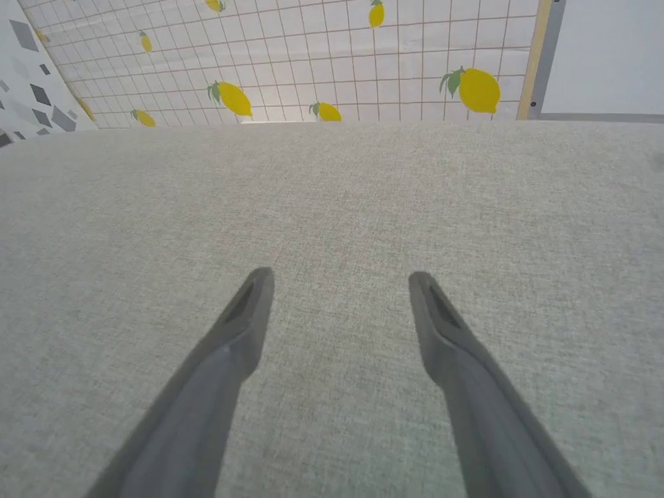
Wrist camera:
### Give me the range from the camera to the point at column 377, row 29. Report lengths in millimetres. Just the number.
630

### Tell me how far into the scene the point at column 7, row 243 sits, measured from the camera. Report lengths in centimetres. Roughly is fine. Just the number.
21

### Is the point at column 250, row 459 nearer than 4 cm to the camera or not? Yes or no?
No.

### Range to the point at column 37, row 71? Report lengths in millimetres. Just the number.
948

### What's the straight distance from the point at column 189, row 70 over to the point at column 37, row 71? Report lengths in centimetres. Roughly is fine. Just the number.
54

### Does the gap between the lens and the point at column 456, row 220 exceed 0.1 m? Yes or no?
Yes.

